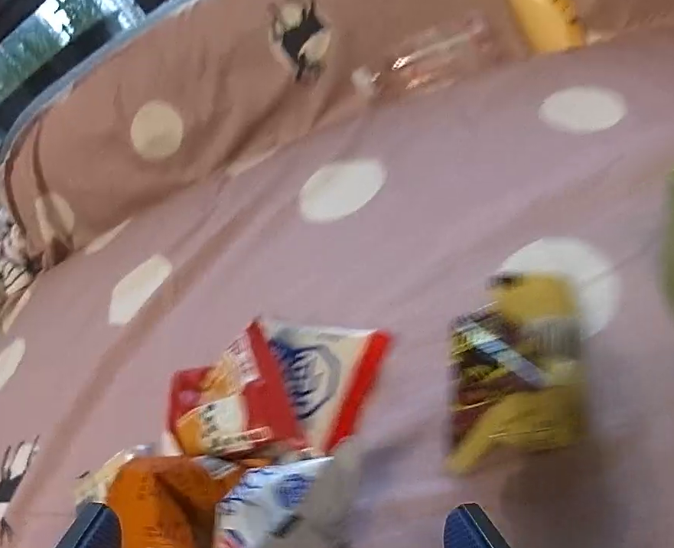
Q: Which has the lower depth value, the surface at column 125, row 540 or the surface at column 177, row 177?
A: the surface at column 125, row 540
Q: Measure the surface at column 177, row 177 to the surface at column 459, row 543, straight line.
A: 0.539 m
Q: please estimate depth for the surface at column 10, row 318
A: 0.543 m
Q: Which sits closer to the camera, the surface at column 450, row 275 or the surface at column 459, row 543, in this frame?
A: the surface at column 459, row 543
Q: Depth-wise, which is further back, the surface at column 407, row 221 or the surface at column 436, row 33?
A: the surface at column 436, row 33
